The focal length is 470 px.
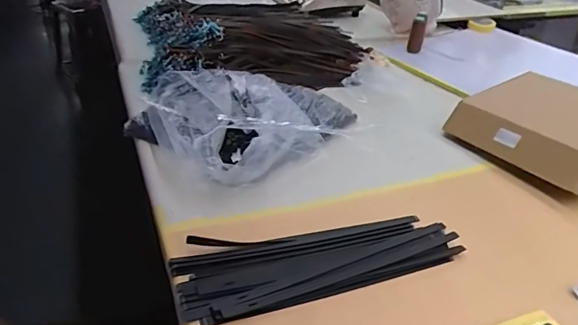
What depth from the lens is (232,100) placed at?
1064 mm

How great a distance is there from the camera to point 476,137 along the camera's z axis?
1.032 meters

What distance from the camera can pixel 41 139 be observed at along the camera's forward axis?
1512mm

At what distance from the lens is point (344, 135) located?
1017 mm

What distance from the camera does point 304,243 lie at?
29.12 inches

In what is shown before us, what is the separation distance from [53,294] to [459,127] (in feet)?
3.683

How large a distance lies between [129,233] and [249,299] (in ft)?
2.094

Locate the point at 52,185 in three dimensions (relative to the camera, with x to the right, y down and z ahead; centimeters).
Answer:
(-69.9, 6.8, 137.4)

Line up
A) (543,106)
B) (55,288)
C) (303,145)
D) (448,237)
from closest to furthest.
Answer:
(448,237), (303,145), (543,106), (55,288)

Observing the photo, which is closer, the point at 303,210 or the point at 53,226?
the point at 303,210

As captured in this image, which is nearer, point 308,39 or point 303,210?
point 303,210

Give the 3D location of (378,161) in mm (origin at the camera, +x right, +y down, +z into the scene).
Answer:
(190, -2, 989)

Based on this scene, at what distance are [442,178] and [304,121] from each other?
0.308 meters

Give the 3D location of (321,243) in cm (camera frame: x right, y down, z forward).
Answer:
(5.2, 12.8, 74.1)

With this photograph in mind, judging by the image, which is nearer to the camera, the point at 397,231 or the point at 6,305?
the point at 397,231

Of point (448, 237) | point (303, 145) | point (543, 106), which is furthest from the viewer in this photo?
point (543, 106)

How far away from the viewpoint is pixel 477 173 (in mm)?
971

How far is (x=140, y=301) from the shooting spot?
44.86 inches

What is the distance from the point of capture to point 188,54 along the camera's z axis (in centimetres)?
117.3

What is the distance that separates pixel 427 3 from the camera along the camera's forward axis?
172.2 centimetres

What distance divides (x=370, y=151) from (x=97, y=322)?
0.785 metres

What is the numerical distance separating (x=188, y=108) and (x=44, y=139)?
2.495 ft

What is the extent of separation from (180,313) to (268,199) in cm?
27.6
